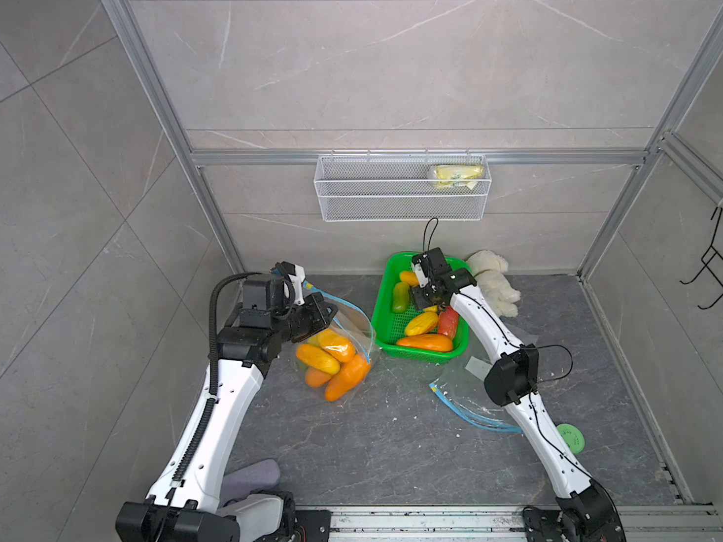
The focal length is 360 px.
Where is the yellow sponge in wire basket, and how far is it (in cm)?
(445, 175), 86.9 cm
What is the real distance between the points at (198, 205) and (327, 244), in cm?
38.4
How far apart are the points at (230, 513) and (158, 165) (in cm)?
77.9
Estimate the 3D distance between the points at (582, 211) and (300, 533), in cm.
113.0
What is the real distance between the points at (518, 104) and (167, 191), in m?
0.87
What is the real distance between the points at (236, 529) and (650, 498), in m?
0.85
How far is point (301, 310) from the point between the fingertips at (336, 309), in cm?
11.5
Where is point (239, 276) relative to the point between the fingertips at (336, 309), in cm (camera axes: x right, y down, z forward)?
-13.7, -5.6, -15.7
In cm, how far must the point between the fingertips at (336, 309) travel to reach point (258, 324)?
21.9
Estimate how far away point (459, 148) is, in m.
0.93
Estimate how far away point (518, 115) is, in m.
0.87
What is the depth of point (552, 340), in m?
1.07
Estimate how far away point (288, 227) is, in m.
1.13
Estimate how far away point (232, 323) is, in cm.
56.4
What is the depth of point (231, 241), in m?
1.15
